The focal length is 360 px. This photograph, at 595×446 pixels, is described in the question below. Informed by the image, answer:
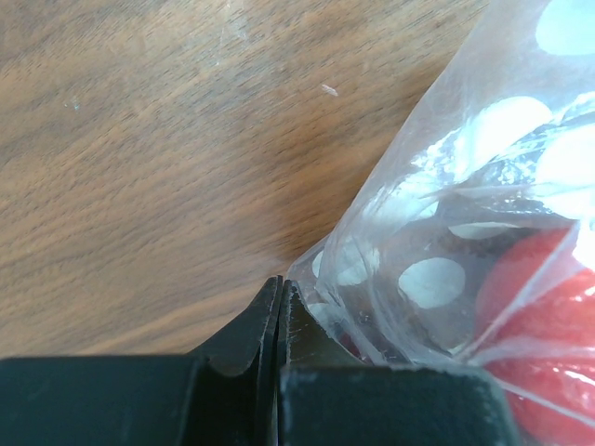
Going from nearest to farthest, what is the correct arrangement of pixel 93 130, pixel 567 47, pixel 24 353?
pixel 567 47
pixel 93 130
pixel 24 353

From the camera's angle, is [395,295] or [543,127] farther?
[395,295]

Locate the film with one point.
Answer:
(446, 214)

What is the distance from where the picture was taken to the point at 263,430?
71 millimetres

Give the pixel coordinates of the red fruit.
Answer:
(544, 321)

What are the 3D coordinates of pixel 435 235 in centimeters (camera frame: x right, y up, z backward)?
(5.0, -0.4, -13.8)

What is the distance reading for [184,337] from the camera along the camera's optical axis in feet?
0.627

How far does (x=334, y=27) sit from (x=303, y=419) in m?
0.117

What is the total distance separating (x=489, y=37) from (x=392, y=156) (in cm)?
4.8

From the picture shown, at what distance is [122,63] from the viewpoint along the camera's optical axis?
0.409 feet

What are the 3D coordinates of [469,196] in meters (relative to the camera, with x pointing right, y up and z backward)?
(0.061, 0.011, -0.132)

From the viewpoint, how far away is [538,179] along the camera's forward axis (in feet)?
0.414

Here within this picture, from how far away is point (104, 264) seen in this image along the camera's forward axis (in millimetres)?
170

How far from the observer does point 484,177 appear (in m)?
0.130

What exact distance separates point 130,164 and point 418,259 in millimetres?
120

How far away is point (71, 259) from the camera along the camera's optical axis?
16.9 centimetres

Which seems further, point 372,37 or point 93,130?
point 93,130

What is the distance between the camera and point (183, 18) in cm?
11.7

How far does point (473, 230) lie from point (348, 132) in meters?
0.059
